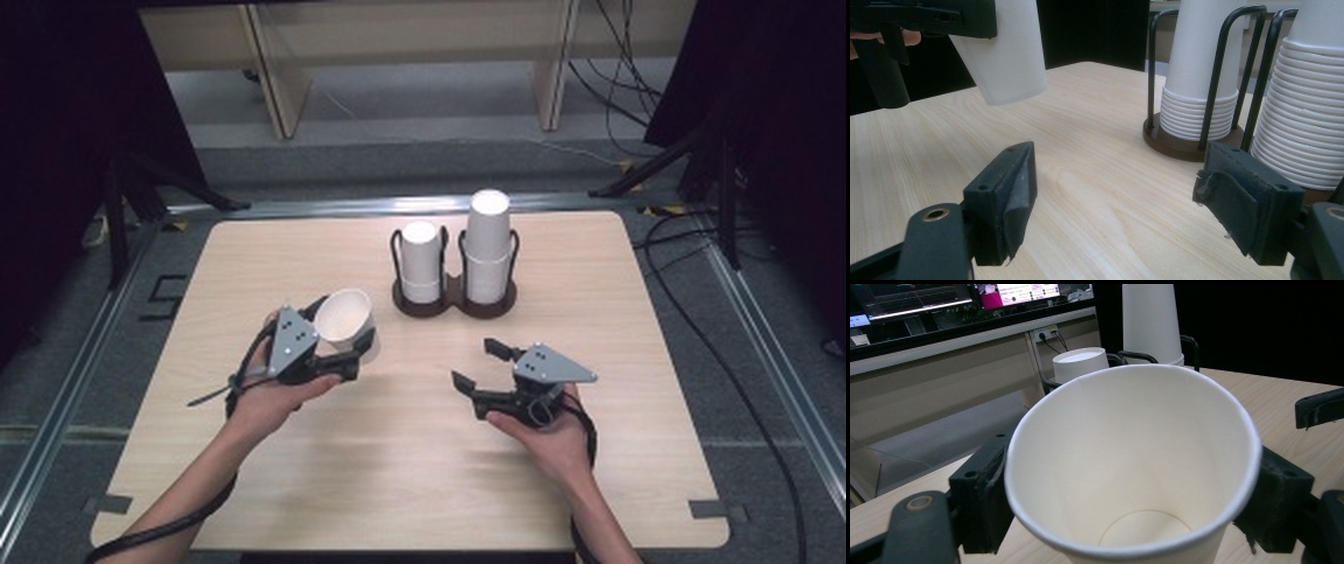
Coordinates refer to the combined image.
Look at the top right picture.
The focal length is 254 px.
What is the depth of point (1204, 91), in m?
0.232
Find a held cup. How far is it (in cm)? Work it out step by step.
Location: (1005, 53)
Edge pixels: (961, 57), (1041, 46)
Apparent span = √((1041 - 961)² + (57 - 46)²) = 81 px
True span ≈ 5.8 cm
Distance from the camera = focal length × true span / apparent span = 254 × 5.8 / 81 = 18.2 cm
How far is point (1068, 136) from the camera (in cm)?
30.5
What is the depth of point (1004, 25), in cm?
16.9
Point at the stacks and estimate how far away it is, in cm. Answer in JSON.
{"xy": [1201, 76], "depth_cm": 22.8}
